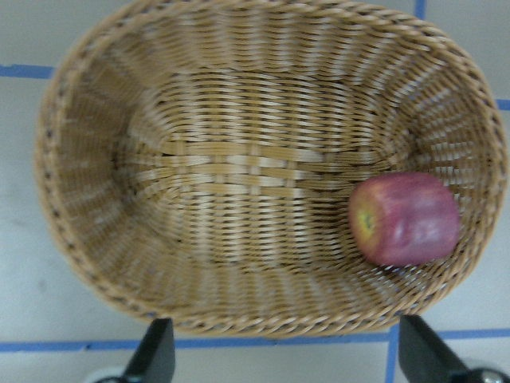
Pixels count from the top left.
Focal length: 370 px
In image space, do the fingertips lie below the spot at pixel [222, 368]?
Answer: no
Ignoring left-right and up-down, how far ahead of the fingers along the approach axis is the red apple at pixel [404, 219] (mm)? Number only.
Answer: 123
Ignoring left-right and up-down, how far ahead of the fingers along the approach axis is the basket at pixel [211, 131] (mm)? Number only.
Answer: 162
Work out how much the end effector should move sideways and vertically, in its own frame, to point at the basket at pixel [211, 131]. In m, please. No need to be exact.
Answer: left 0.05 and up 0.10
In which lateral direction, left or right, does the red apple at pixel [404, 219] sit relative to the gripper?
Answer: right
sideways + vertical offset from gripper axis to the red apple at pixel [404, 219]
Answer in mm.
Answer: right 100 and up 26
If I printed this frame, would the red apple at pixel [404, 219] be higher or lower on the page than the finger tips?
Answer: higher
